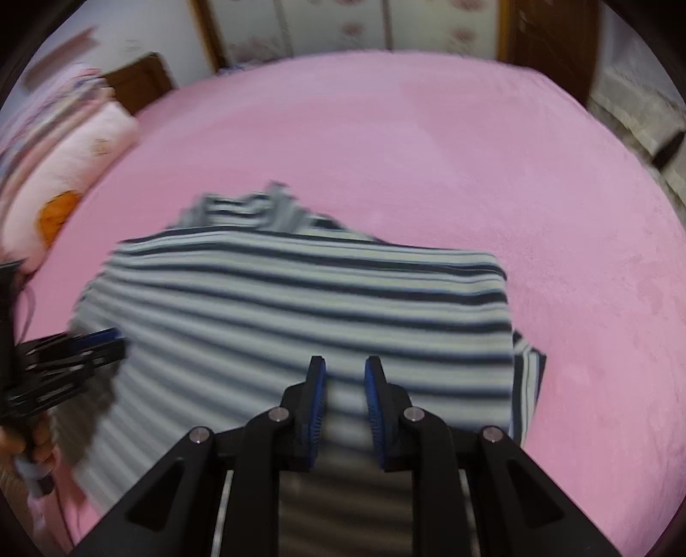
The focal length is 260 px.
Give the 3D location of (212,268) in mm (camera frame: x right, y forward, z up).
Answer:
(-107, 194, 22)

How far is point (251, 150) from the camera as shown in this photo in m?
0.318

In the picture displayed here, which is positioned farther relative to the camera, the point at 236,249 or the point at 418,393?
the point at 236,249

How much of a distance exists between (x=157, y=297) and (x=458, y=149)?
352mm

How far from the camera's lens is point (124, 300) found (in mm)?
203

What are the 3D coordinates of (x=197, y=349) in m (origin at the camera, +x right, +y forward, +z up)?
(-0.104, 0.162, -0.038)

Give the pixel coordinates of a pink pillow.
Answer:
[81,145]

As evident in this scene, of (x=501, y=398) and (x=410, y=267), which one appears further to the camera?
(x=410, y=267)

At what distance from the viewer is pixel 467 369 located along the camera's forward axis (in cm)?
13.1

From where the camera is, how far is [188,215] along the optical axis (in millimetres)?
224

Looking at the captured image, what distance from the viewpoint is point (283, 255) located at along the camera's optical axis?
0.189m

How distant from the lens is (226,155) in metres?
0.327

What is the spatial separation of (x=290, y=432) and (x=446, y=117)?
426 mm

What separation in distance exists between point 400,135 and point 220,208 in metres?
0.230

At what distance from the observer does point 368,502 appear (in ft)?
0.344

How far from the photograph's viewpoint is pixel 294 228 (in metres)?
0.196

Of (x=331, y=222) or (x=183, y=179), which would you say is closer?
(x=331, y=222)

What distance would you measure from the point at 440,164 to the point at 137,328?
0.337m
